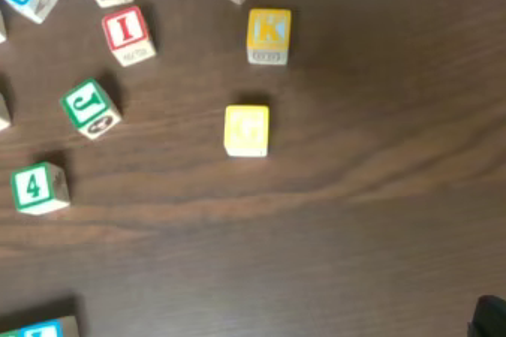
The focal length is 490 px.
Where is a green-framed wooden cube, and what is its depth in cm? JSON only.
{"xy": [41, 192], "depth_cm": 35.1}
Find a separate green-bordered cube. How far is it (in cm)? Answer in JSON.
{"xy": [87, 104], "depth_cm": 35.9}
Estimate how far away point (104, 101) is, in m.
0.359
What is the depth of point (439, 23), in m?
0.368
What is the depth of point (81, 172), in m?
0.382
